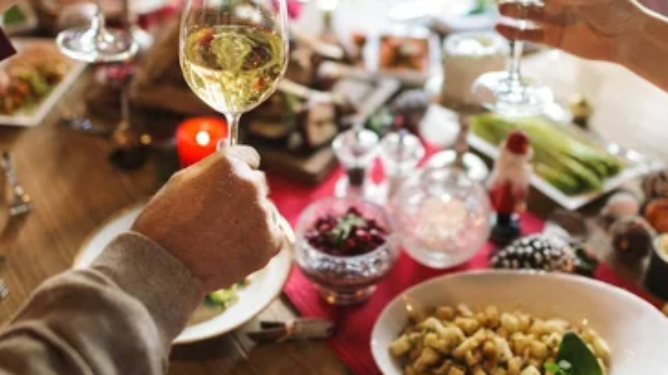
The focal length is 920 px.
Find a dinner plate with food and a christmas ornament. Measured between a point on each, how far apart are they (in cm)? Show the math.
Dinner plate with food: at (533, 355), depth ≈ 75.7 cm
Christmas ornament: at (509, 187), depth ≈ 91.6 cm
Gap in the image plane ≈ 12.1 cm
Depth gap = 91.6 − 75.7 = 15.9 cm
Distance = √(gap in the image plane² + depth gap²) = √(12.1² + 15.9²) = 20.0 cm
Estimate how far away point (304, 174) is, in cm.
98.6
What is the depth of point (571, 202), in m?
0.950
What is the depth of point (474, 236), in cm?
88.0
